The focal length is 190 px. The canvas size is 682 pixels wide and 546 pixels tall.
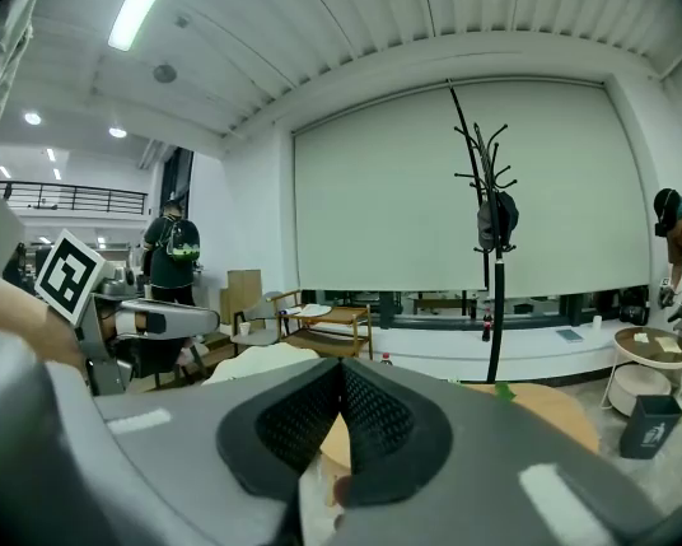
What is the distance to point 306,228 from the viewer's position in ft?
6.104

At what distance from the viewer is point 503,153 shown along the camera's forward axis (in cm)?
101.3

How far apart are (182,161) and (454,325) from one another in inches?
250.39

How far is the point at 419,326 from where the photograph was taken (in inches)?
60.94

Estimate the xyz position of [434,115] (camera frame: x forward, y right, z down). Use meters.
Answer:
(1.206, 0.769, -1.289)

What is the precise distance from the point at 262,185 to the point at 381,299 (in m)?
1.647

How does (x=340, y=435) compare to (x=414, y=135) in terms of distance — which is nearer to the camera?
(x=340, y=435)

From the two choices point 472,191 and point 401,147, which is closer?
point 472,191

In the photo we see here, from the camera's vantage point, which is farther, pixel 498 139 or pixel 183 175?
pixel 183 175

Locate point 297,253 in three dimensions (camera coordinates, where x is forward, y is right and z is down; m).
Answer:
(1.934, -0.447, -0.193)

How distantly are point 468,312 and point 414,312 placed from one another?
714 millimetres

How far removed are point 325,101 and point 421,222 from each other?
4.794ft

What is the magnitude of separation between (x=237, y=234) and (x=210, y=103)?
1515 mm

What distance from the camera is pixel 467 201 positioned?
1202 millimetres

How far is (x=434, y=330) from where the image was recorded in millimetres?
1487

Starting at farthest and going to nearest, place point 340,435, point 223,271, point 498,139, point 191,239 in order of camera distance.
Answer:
point 223,271 > point 191,239 > point 498,139 > point 340,435

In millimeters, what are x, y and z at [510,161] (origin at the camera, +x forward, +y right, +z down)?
(995, 1239, -800)

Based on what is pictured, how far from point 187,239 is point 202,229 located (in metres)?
1.191

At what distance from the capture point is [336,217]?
1698 mm

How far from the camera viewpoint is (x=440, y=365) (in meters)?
1.203

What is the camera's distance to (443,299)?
2.196 meters

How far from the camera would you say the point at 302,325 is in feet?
5.679

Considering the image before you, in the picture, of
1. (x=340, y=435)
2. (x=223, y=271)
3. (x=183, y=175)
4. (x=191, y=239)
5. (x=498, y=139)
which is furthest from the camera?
(x=183, y=175)
